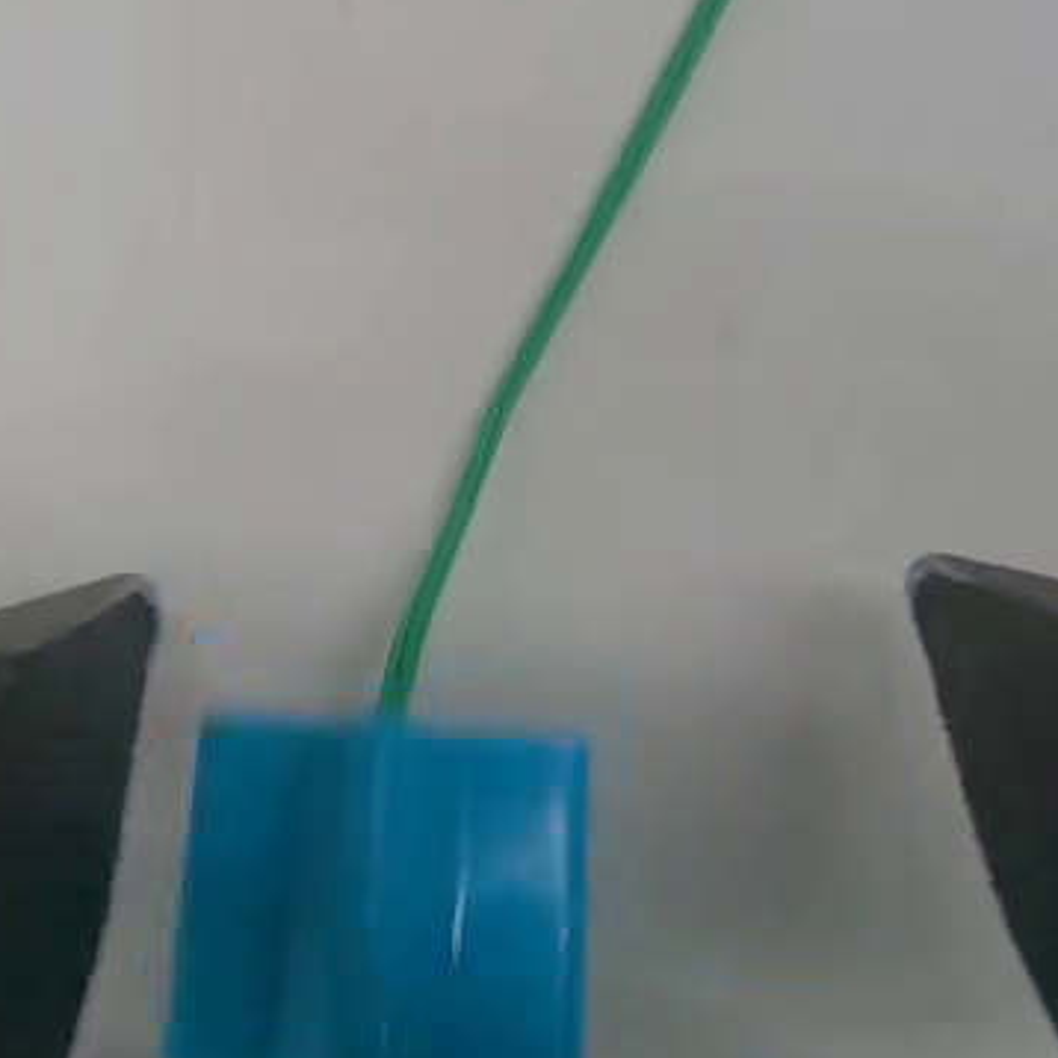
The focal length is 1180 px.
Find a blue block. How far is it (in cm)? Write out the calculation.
Location: (382, 905)
Endpoints: (181, 912), (586, 921)
Size in the image = sqrt((586 - 181)^2 + (921 - 912)^2) = 405 px
Real size ≈ 3.2 cm
Depth = focal length * real size / size in the image = 1180 * 3.2 / 405 = 9.3 cm
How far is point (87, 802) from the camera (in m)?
0.081
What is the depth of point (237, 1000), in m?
0.091
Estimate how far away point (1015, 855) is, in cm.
8.3
